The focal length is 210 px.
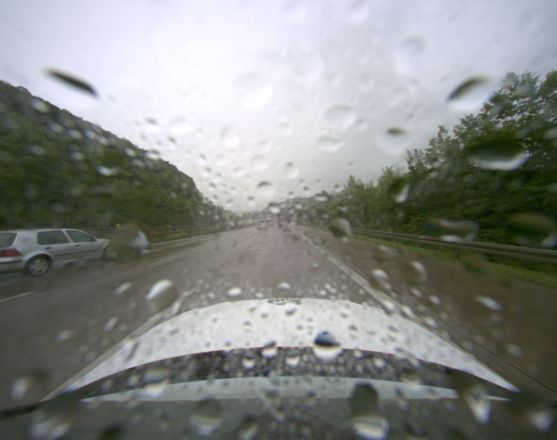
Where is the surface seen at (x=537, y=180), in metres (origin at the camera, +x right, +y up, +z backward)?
(11.10, 1.66, -8.79)

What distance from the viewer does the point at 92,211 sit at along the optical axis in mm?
40443

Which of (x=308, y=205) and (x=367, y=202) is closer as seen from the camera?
(x=367, y=202)

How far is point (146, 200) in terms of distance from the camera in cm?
5948

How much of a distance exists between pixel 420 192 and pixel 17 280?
20.6 metres

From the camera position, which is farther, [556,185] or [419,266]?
[556,185]

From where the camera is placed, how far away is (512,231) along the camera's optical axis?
9.04 metres

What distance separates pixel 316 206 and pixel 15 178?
5889cm

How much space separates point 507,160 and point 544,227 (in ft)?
14.0

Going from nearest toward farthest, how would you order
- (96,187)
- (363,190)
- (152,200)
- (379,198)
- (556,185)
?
(556,185) → (379,198) → (363,190) → (96,187) → (152,200)

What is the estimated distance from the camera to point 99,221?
136 ft

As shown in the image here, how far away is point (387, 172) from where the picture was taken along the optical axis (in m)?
25.8

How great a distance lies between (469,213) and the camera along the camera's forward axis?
11330 millimetres

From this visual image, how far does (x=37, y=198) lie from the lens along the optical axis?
3248cm

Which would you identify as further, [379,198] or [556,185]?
[379,198]

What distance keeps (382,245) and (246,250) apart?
7612mm

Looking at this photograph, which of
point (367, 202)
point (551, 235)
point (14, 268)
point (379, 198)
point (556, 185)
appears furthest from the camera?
point (367, 202)

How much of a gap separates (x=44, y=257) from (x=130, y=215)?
4997 cm

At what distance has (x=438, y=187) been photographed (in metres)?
13.7

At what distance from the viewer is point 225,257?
8.88 meters

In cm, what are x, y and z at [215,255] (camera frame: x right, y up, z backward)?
(-279, -157, -942)

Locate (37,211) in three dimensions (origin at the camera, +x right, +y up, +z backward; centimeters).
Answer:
(-3640, 132, -3236)

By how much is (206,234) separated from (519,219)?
28168mm
